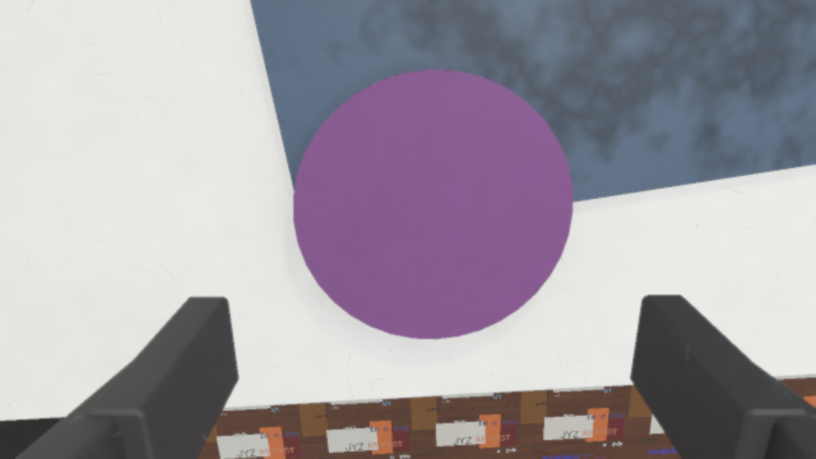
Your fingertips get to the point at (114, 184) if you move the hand eleven centimetres left, one centimetre up and nine centimetres forward.
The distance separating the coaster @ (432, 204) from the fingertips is nine centimetres.
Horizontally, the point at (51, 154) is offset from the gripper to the left.
